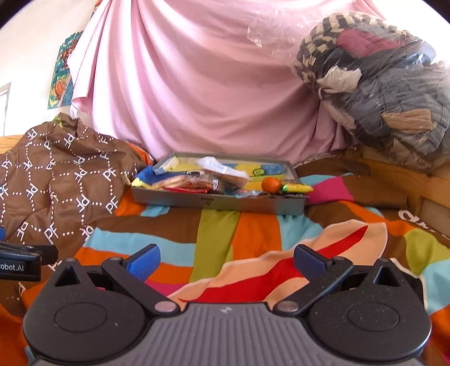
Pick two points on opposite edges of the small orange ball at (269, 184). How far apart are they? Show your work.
Physical size ≈ 3.6 cm
Opposite edges: (262, 180), (279, 189)
Size in pixels = √((279 - 262)² + (189 - 180)²) = 19 px
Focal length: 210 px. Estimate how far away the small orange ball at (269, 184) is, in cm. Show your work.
Depth = focal length × physical size / size in pixels = 210 × 3.6 / 19 = 39.8 cm
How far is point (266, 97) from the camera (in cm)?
59.6
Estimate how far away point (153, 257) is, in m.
0.113
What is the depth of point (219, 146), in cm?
59.3
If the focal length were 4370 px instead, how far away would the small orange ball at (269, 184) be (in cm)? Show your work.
Depth = focal length × physical size / size in pixels = 4370 × 3.6 / 19 = 828.0 cm
